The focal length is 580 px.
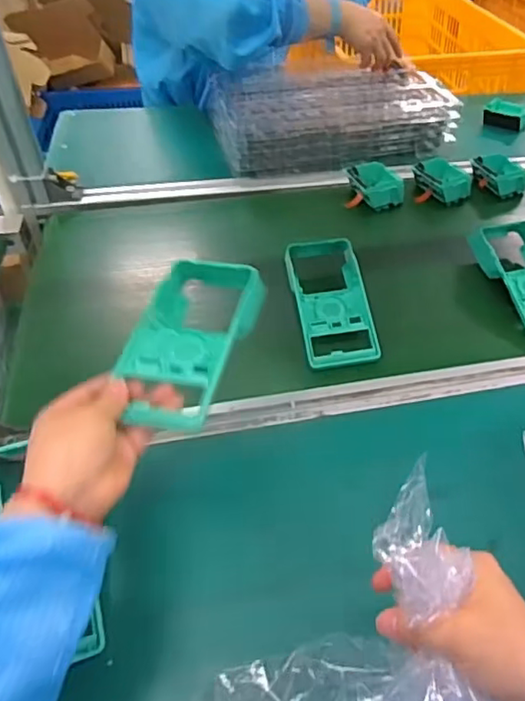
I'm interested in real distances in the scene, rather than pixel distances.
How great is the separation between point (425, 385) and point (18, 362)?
58.3 cm

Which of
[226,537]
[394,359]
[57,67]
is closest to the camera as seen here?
[226,537]

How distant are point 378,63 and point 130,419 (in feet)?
2.866

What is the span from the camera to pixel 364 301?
667 millimetres

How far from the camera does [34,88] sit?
1842 mm

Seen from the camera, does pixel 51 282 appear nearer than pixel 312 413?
No

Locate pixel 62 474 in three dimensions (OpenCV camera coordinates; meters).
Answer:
(-0.114, 0.072, 0.380)

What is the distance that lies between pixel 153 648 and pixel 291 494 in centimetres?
15.2

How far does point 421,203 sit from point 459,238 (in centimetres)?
10.3

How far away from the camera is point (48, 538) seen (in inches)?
13.73

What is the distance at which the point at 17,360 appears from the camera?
2.917ft

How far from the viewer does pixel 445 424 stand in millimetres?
571

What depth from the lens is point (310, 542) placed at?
1.603ft

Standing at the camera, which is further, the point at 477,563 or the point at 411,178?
the point at 411,178

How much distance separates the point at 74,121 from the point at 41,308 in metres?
0.444

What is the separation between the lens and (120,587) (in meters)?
0.489

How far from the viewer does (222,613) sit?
0.461 metres

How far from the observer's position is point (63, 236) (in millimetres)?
896

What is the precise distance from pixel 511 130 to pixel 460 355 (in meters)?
0.602

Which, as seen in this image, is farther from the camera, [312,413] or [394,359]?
[394,359]

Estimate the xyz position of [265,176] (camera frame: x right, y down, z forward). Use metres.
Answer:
(0.011, -0.281, 0.928)

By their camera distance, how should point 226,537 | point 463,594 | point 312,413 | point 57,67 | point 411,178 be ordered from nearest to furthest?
point 463,594 → point 226,537 → point 312,413 → point 411,178 → point 57,67

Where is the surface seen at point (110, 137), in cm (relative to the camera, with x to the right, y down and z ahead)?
(-29.1, -43.1, 120.2)
